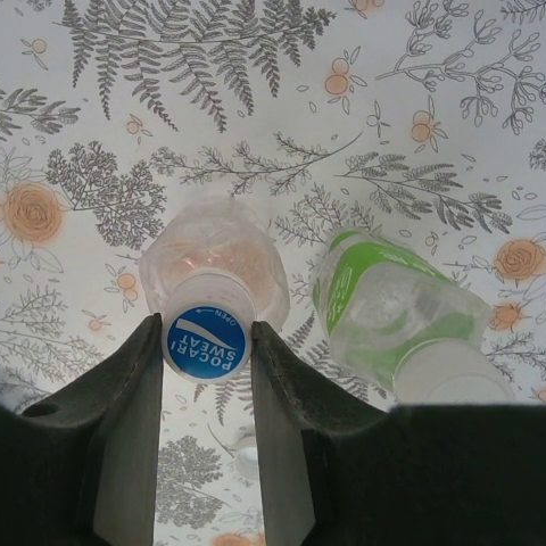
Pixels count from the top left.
After a horizontal mirror of the image, is the green bottle seen at (383,300) found to the right or left of the blue cap seen at (207,345)?
(1) right (2) left

(2)

To nest the blue cap seen at (207,345) onto the green bottle seen at (383,300), which horizontal direction must the blue cap seen at (207,345) move as the camera sees it: left or right?
(1) right (2) left

(1)

